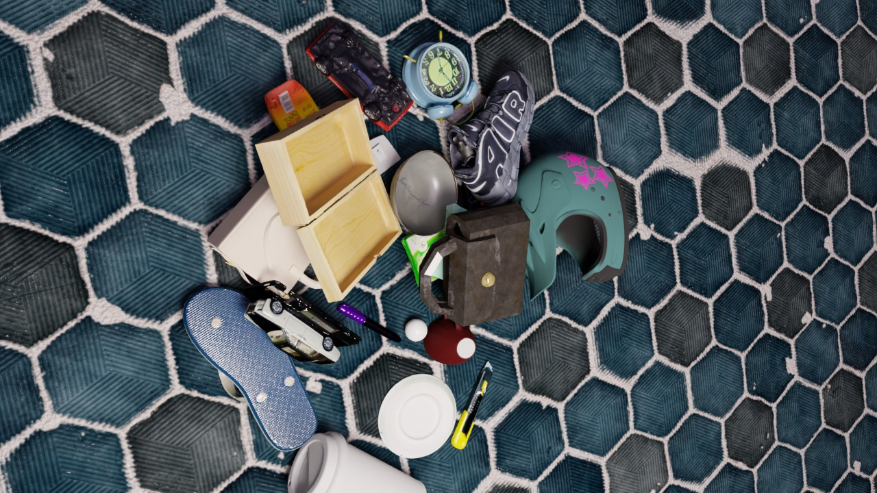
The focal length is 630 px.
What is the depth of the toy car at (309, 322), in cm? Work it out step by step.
Edges: (246, 290), (340, 355)
Real size parallel to the image plane ≈ 18.1 cm
Apparent size = sqrt((340 - 246)^2 + (355 - 290)^2) = 114 px
Depth = focal length * real size / apparent size = 630 * 18.1 / 114 = 100.0 cm
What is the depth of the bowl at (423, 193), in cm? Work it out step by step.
Edges: (423, 150), (423, 236)
Real size parallel to the image plane ≈ 15.0 cm
Apparent size = 236 - 150 = 86 px
Depth = focal length * real size / apparent size = 630 * 15.0 / 86 = 109.9 cm
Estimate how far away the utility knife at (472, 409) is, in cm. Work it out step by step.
Edges: (488, 361), (456, 448)
Real size parallel to the image plane ≈ 17.7 cm
Apparent size = sqrt((488 - 456)^2 + (448 - 361)^2) = 93 px
Depth = focal length * real size / apparent size = 630 * 17.7 / 93 = 119.9 cm
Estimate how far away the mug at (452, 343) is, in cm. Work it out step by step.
Edges: (423, 341), (475, 341)
Real size parallel to the image plane ≈ 9.4 cm
Apparent size = 475 - 423 = 52 px
Depth = focal length * real size / apparent size = 630 * 9.4 / 52 = 113.9 cm
